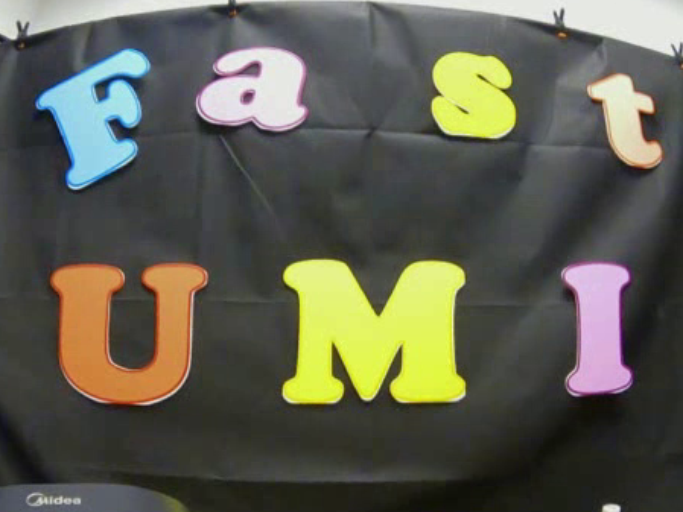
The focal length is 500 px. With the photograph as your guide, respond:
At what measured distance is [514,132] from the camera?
3.018 ft

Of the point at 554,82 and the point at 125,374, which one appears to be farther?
the point at 554,82

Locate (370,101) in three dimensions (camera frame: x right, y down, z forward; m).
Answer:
(0.058, -0.350, 0.916)

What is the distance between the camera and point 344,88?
0.921 m

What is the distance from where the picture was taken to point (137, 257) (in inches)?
34.22

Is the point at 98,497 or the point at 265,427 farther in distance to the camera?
the point at 265,427

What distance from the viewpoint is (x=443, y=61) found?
3.078 feet

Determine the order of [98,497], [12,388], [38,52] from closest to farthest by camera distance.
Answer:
[98,497] → [12,388] → [38,52]

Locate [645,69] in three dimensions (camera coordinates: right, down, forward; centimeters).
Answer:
(71.7, -54.4, 92.0)

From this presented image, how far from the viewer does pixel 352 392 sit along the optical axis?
2.723 feet

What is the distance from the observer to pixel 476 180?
893 millimetres

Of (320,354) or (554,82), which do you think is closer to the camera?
(320,354)

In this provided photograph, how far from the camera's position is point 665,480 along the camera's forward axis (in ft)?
2.208

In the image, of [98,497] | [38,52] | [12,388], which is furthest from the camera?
[38,52]

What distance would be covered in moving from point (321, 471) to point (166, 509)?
578 mm

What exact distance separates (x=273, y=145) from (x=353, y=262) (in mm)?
298

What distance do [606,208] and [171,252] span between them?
85.4 centimetres

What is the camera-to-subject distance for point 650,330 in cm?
79.6

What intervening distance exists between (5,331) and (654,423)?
50.84 inches

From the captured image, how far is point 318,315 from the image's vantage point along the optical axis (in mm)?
855

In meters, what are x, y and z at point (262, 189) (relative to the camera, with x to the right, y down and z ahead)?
(-0.146, -0.145, 0.898)

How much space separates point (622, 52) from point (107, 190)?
3.986ft

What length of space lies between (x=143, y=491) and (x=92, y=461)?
25.81 inches
